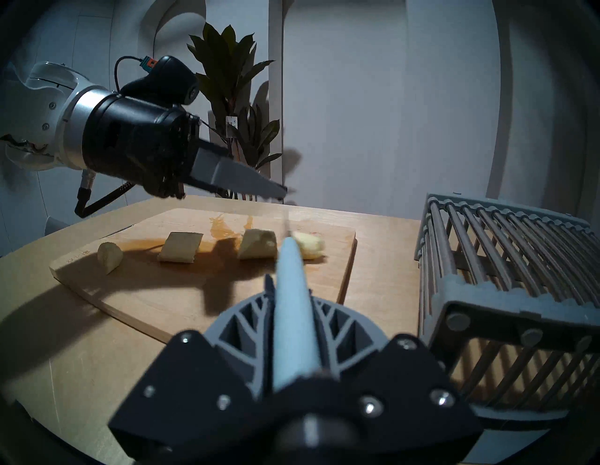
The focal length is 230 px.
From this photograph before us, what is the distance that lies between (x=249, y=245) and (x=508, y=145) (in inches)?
65.16

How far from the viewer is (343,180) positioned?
157.3cm

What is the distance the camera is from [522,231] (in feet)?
0.56

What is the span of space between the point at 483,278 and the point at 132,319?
0.809 feet

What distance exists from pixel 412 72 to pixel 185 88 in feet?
4.31

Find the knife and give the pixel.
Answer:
(291, 311)

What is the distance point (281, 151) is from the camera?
165.2cm

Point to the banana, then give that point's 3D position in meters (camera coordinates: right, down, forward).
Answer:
(179, 247), at (-0.126, 0.016, 0.237)

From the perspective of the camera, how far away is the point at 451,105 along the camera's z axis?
1.03 metres

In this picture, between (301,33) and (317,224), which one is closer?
(317,224)

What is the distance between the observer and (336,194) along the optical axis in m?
1.63

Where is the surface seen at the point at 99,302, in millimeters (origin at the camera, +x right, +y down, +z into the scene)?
(-186, 65, 187)

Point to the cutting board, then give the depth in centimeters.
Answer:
(182, 294), 20.0 centimeters

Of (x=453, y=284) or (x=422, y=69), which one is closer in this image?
(x=453, y=284)

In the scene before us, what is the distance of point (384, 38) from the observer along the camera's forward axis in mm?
1165

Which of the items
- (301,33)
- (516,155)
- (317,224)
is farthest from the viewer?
(301,33)

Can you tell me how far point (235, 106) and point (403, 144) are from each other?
106.5 centimetres

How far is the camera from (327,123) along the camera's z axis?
4.844 feet

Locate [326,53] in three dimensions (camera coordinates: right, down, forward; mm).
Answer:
(188, -1139, 1316)

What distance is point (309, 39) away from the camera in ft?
4.32
